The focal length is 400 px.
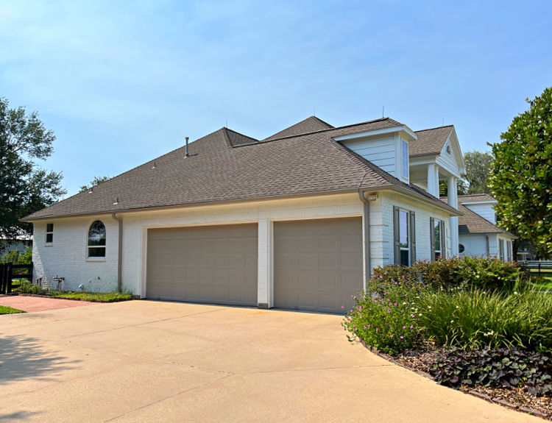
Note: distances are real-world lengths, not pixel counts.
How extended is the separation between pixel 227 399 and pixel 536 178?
5178 millimetres

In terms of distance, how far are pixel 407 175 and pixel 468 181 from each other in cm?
4246

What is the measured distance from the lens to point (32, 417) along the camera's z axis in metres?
4.02

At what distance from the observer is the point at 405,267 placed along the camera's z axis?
9.02 metres

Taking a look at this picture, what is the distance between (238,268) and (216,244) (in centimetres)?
118

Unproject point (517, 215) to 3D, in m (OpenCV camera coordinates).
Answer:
(3.76, 0.06, 6.31)

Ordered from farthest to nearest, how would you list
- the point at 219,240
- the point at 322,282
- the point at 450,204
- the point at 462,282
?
1. the point at 450,204
2. the point at 219,240
3. the point at 322,282
4. the point at 462,282

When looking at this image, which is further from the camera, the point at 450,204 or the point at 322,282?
the point at 450,204

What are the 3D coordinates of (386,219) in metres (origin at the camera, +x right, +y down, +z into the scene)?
(2.86, 0.21, 10.45)

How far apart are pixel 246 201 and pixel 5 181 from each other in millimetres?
24537

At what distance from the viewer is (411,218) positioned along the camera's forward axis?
12320 mm

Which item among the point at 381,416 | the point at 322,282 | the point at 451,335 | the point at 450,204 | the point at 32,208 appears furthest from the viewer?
the point at 32,208

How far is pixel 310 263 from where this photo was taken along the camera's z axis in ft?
36.8

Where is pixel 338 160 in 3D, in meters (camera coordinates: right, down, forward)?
(1.88, -1.56, 12.24)

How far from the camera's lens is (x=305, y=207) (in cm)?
1126

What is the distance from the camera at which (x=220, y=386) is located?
4.93 meters

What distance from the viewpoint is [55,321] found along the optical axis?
988cm

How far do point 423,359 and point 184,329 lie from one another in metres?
4.97

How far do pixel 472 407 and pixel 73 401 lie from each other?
4.28 m

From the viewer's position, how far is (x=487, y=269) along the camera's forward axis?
773cm

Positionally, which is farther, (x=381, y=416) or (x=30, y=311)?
(x=30, y=311)

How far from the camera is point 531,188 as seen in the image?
5906mm

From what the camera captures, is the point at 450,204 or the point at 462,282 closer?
the point at 462,282
